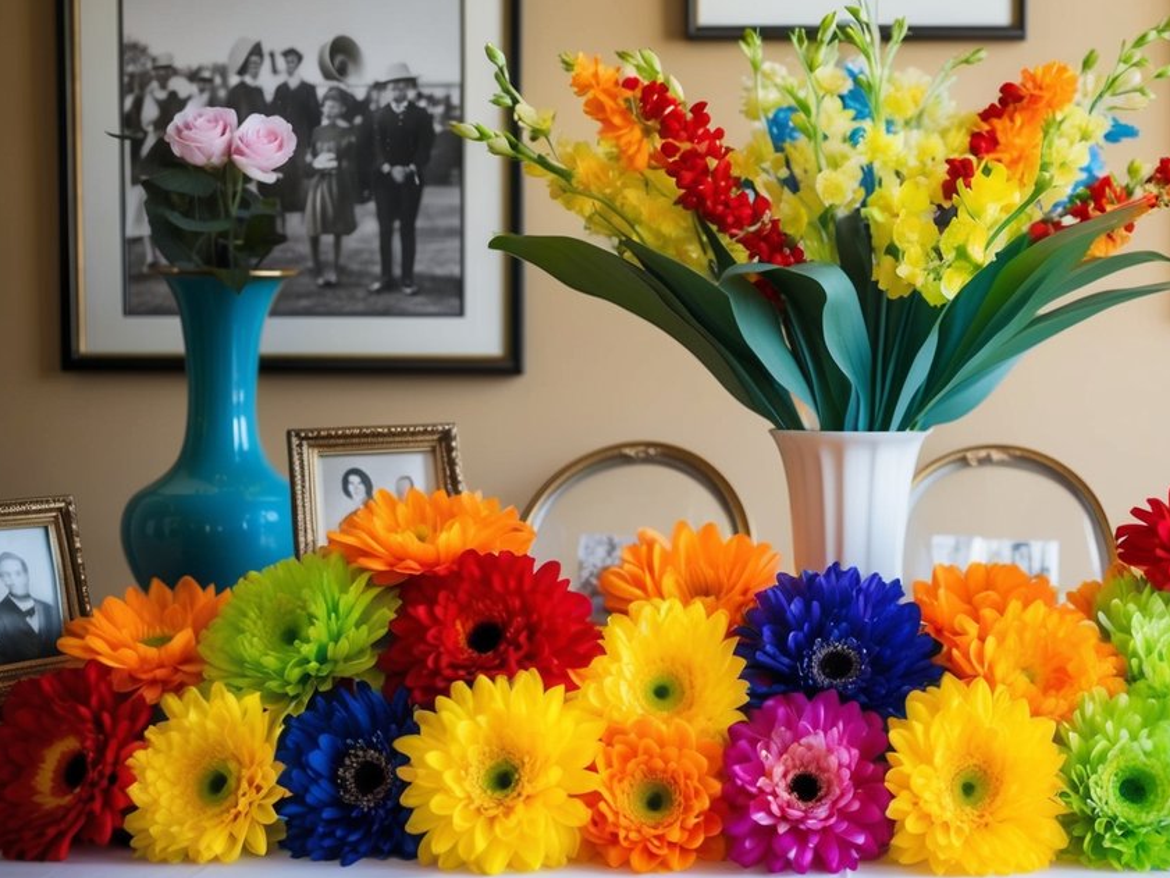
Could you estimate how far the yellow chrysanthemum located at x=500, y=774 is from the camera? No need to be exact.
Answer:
96cm.
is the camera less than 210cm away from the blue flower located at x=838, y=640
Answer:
Yes.
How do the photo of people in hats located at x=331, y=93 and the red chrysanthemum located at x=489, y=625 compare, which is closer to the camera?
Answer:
The red chrysanthemum.
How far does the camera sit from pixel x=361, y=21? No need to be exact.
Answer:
199cm.
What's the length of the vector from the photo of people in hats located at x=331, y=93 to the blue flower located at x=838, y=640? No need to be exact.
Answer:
122cm.
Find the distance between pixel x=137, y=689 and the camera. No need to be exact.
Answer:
103cm.
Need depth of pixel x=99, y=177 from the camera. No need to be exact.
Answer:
200cm.
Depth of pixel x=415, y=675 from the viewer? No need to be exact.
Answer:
98cm.
